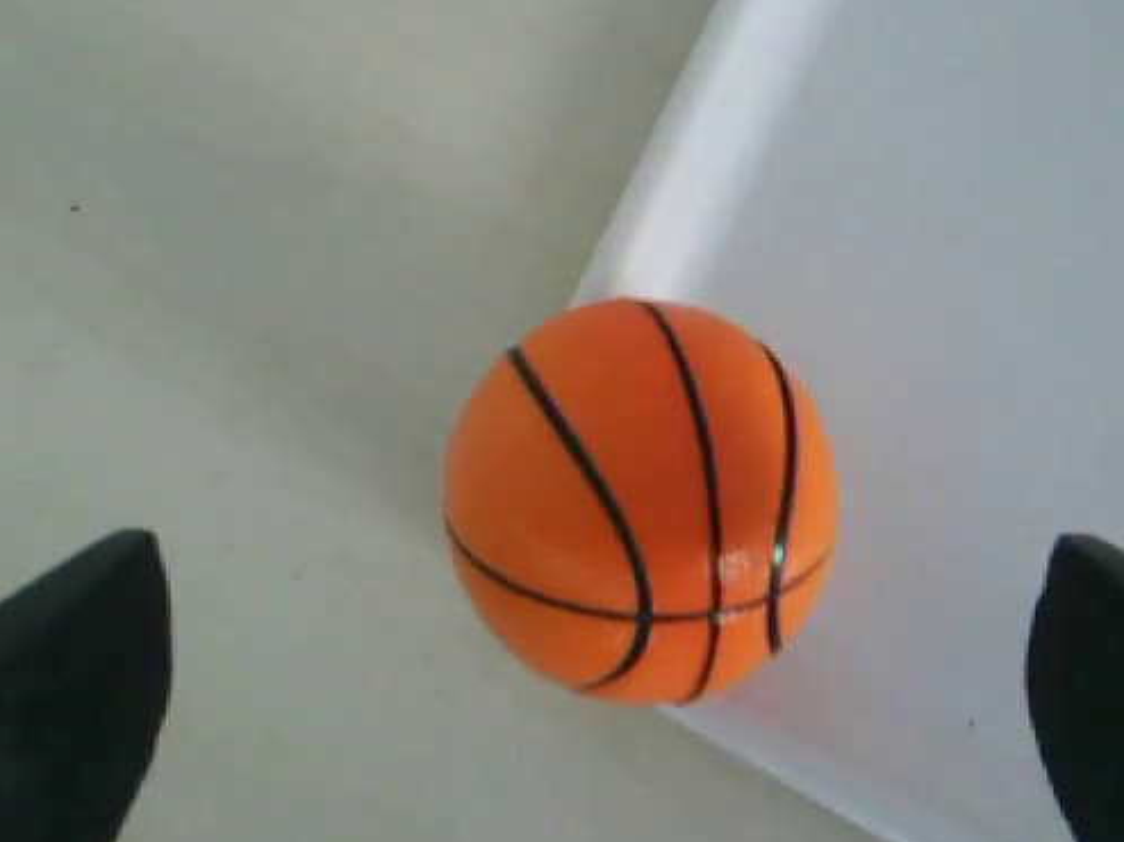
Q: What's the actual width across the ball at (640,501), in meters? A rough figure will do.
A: 0.05
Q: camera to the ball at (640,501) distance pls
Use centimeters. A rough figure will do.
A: 14
